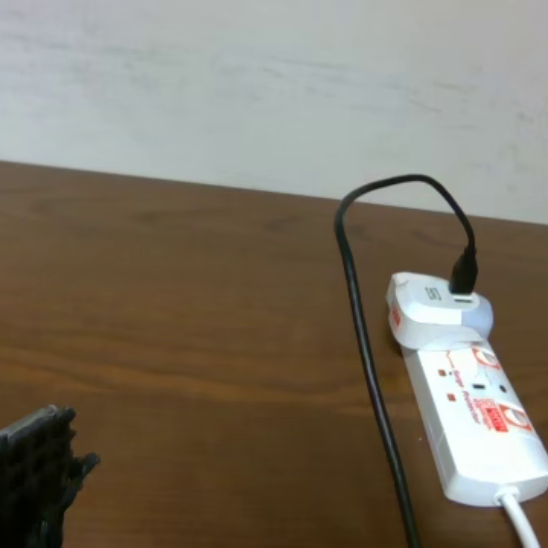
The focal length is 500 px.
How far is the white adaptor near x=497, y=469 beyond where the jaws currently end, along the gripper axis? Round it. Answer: 0.13 meters ahead.
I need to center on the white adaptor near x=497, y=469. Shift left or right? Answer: Right, no doubt.
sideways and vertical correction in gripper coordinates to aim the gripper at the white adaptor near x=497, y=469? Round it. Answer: Go 0.10 meters right and 0.14 meters down.
